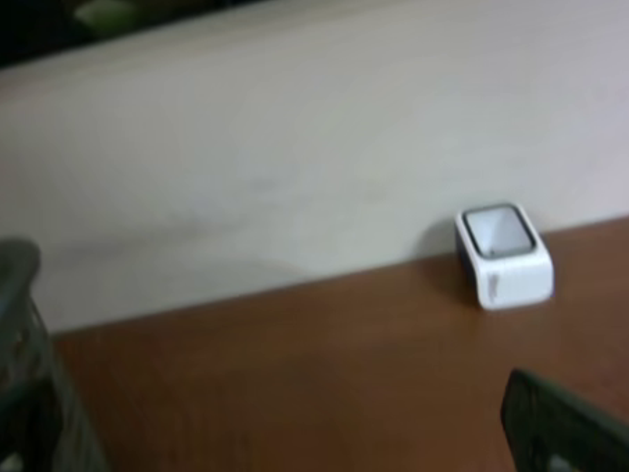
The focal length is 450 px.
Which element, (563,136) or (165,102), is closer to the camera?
(165,102)

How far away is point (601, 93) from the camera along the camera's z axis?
600 millimetres

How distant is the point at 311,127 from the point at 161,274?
31.9cm

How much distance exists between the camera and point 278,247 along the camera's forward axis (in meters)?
0.68

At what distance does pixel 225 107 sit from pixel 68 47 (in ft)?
0.69

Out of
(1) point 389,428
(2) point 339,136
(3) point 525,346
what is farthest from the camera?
(2) point 339,136

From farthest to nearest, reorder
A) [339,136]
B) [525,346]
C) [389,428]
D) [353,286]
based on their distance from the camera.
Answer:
[353,286], [339,136], [525,346], [389,428]

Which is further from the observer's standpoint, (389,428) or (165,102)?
(165,102)

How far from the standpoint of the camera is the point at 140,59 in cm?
53.1

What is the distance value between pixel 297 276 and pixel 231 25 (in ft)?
1.21

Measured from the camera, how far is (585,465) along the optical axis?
2.89 inches

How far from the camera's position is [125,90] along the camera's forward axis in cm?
54.7

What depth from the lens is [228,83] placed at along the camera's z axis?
55.3 cm

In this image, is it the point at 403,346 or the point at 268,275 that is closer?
the point at 403,346

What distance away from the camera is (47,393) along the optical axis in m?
0.09

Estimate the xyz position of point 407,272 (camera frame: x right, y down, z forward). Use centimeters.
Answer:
(13.6, 5.5, 68.0)

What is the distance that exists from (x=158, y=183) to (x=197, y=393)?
28.3 cm

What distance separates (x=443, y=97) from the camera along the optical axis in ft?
1.91

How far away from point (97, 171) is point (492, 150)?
1.758 feet

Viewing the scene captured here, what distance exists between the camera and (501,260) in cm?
56.6

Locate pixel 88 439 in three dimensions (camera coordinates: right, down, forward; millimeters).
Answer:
(-205, 184, 391)

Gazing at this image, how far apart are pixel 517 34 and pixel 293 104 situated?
0.28 m

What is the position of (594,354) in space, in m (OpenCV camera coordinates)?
(0.304, 0.129, 0.507)
